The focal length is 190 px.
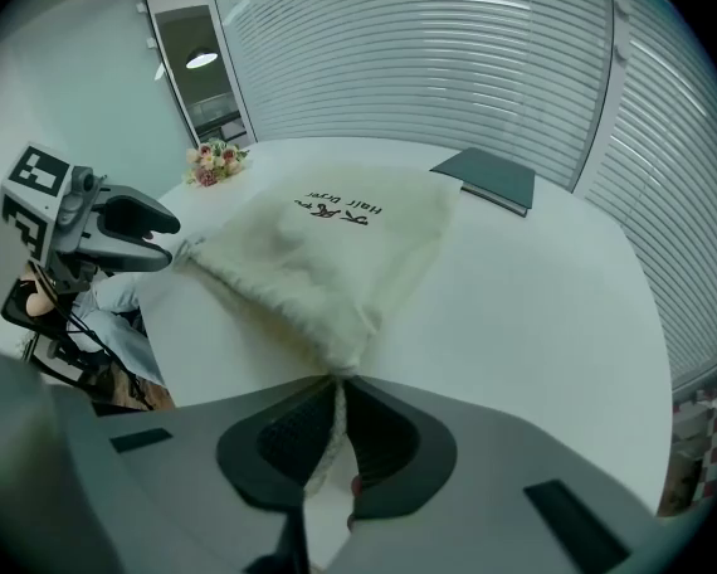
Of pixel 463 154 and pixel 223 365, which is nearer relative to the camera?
pixel 223 365

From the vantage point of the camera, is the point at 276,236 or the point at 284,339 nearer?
the point at 284,339

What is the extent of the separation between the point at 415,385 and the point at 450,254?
119 millimetres

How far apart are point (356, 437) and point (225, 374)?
9.8 centimetres

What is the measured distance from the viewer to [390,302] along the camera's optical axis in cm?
14.1

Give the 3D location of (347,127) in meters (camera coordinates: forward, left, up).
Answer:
(0.446, 0.022, 0.458)

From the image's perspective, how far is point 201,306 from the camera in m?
0.144

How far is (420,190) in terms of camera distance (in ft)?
0.710

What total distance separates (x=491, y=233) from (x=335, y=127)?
54.3 centimetres

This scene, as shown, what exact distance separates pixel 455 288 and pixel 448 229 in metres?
0.074

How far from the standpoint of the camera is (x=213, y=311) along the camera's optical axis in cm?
14.1

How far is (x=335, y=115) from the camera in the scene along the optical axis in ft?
1.411

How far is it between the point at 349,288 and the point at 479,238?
150mm

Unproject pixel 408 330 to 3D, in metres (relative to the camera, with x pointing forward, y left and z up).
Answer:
(0.129, -0.035, -0.030)

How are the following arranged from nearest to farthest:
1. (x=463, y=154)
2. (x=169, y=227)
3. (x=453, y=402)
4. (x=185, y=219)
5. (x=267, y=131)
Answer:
(x=453, y=402)
(x=169, y=227)
(x=185, y=219)
(x=463, y=154)
(x=267, y=131)

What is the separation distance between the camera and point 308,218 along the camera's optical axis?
0.198 metres

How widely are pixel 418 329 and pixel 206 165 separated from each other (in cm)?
52.3

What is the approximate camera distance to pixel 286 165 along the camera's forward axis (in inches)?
13.73

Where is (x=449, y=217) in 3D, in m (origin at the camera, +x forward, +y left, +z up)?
(0.194, -0.102, 0.077)

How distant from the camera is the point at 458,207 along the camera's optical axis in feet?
0.693

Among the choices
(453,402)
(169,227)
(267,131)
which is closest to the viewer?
(453,402)

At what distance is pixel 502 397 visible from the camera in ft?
0.321
